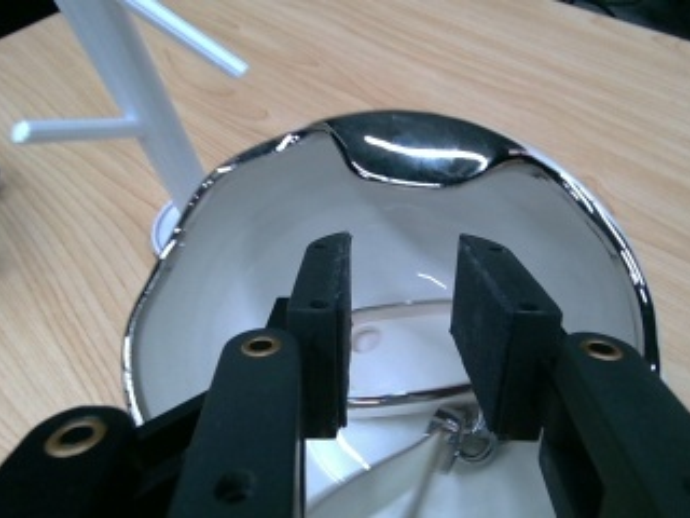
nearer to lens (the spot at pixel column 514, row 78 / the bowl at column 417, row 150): The bowl at column 417, row 150
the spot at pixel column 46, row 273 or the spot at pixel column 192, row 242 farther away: The spot at pixel column 46, row 273
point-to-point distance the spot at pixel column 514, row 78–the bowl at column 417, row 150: 238 mm
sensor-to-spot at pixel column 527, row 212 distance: 123 mm
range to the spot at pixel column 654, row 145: 258 mm
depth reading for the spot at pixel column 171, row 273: 140 mm
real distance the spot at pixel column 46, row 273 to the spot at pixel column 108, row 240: 36 mm
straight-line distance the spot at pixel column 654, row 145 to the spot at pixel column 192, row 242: 257 mm
